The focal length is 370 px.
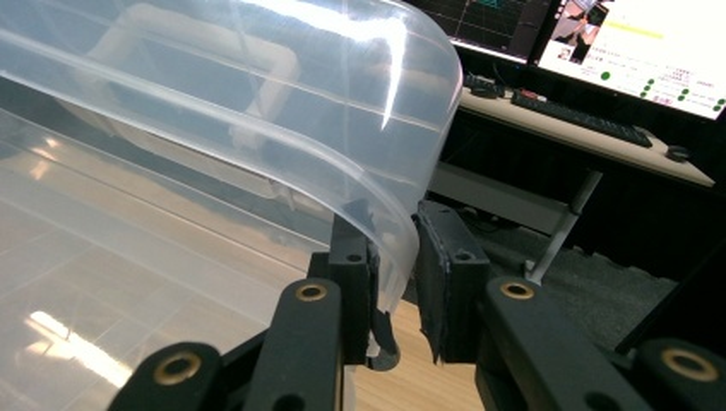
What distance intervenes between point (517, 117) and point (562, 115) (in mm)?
264

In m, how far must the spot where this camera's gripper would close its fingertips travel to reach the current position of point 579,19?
1.500

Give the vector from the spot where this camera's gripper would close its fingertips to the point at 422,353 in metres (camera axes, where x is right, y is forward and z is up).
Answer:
(0.052, 0.268, -0.145)

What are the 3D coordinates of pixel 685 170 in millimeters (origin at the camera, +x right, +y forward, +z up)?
(864, 987, 94)

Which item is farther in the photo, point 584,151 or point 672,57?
point 672,57

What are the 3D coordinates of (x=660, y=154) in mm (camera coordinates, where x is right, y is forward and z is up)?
(876, 1087, 149)

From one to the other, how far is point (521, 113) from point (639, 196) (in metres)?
1.067

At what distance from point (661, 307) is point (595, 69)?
0.816 metres

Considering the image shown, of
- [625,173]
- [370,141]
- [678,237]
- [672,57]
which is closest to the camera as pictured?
[370,141]

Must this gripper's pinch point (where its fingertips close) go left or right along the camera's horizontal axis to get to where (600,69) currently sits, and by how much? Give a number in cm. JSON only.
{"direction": "right", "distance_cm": 82.5}

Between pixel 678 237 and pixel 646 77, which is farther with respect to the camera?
pixel 678 237

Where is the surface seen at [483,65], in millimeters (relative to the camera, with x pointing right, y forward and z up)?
(481, 1469, 552)

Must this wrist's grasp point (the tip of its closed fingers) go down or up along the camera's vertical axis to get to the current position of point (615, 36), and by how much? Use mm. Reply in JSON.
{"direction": "up", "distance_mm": 574}

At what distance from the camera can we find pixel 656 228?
5.902 ft

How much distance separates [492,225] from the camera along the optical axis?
2012 millimetres

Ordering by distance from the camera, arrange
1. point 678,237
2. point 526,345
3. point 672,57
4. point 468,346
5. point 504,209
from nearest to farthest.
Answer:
point 526,345 < point 468,346 < point 672,57 < point 504,209 < point 678,237

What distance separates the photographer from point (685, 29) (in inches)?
46.26

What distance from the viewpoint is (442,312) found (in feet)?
0.248

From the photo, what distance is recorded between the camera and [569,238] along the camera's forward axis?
196.1 cm

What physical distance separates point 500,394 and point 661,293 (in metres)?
2.325

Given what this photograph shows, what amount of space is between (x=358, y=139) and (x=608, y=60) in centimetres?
153.1

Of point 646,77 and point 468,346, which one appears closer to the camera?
point 468,346

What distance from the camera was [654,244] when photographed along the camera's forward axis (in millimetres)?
1833

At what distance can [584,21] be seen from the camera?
125.3 cm

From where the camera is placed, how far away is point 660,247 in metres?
1.834

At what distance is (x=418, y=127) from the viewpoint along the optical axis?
0.101m

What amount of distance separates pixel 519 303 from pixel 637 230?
7.270 feet
